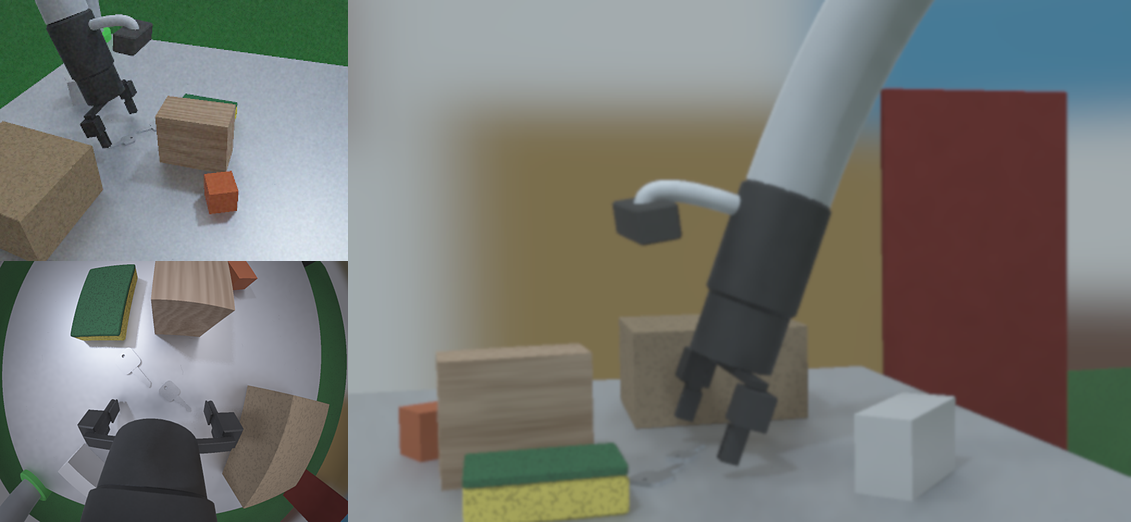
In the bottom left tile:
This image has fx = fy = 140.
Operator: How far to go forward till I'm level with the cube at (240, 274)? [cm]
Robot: 4.1 centimetres in the pointing direction.
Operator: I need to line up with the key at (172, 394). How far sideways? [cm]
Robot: Roughly 1.2 centimetres right.
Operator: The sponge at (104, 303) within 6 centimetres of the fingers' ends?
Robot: nope
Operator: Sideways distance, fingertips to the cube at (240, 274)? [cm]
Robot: For the cube at (240, 274): 9.4 centimetres right.
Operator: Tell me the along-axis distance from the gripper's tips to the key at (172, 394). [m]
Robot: Roughly 0.015 metres.
